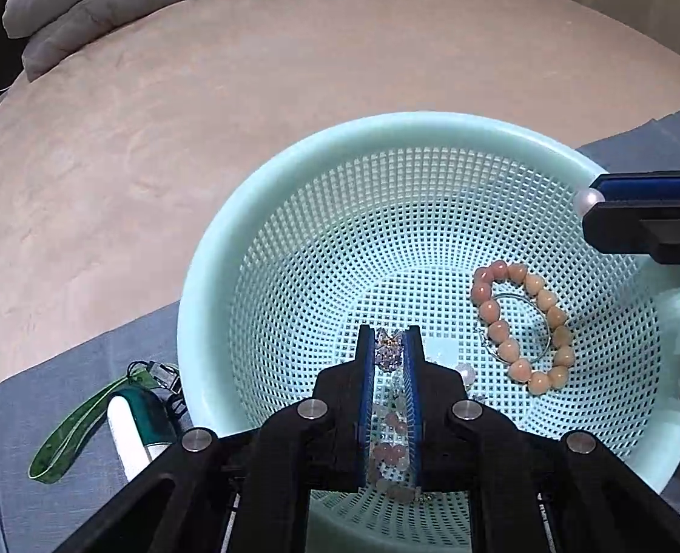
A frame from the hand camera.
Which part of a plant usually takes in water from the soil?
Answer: The roots
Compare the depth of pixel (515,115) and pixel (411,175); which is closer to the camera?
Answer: pixel (411,175)
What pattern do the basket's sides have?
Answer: A grid of small holes
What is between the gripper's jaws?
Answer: A piece of beaded jewellery
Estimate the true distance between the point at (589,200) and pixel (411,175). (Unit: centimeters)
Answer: 11.1cm
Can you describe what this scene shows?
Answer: A round, pale green plastic basket sits on a grey cloth, with a light pinkish-beige surface behind it. Inside are some beaded pieces of jewellery, and a dark gripper reaches in from the bottom of the view. A white and dark green object with a green strap lies to the left of the basket.
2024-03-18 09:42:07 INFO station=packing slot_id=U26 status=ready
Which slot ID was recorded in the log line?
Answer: U26
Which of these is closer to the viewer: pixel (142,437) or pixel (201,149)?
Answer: pixel (142,437)
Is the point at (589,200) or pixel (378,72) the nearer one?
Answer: the point at (589,200)
